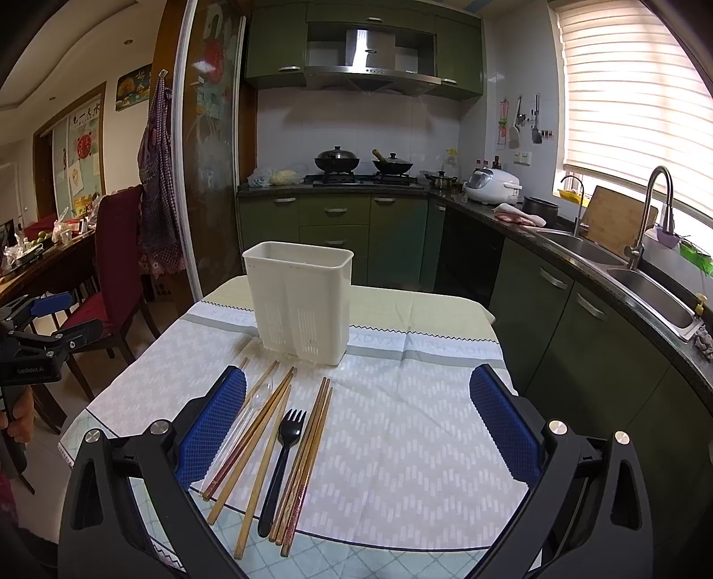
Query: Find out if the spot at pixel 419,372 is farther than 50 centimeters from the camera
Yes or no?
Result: no
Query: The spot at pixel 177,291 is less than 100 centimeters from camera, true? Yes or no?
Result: no
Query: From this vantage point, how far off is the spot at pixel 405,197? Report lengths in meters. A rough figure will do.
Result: About 1.74 meters.
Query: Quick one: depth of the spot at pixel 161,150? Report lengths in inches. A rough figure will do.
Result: Around 36 inches.
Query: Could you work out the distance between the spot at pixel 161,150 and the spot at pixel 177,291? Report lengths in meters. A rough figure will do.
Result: It's about 0.77 meters.
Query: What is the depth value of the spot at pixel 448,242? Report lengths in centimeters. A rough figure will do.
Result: 151 centimeters or so.
